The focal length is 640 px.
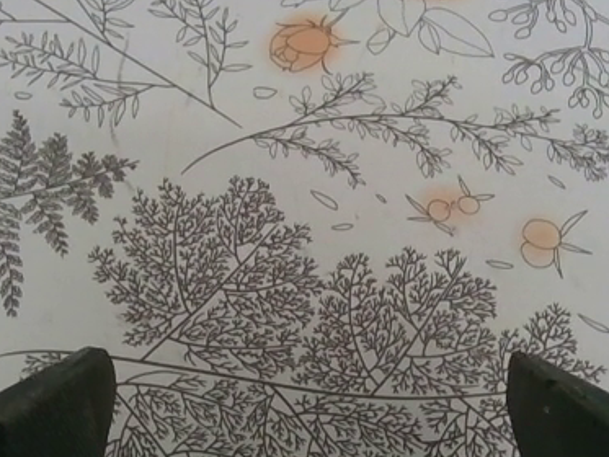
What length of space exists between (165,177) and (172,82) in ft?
0.103

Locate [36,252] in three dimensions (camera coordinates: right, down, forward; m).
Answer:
(-0.075, 0.007, 0.178)

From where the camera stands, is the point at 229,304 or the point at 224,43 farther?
the point at 224,43

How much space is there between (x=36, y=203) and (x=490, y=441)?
5.60 inches

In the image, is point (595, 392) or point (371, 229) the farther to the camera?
point (371, 229)

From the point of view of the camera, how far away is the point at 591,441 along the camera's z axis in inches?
4.21

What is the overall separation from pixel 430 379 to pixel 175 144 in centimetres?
10.0

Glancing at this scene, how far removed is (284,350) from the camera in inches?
6.75

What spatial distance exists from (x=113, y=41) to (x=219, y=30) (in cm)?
3.3

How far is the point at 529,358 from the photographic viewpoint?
0.139m

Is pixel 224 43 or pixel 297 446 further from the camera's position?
pixel 224 43

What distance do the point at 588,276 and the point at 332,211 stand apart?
0.076 metres

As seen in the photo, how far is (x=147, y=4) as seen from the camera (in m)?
0.208

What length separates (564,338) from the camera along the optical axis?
0.577 feet

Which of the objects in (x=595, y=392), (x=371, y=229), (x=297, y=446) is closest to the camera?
(x=595, y=392)

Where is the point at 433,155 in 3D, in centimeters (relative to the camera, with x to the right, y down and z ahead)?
(3.9, -2.1, 19.4)

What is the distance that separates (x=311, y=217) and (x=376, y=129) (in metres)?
0.035

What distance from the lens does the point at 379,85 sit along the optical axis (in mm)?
201

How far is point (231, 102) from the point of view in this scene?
19.7 cm

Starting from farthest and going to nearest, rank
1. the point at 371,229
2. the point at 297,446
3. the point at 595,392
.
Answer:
the point at 371,229
the point at 297,446
the point at 595,392

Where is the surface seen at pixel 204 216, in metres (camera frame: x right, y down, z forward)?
(-0.028, -0.003, 0.184)

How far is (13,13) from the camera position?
0.204 metres

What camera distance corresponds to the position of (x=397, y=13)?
0.211 m
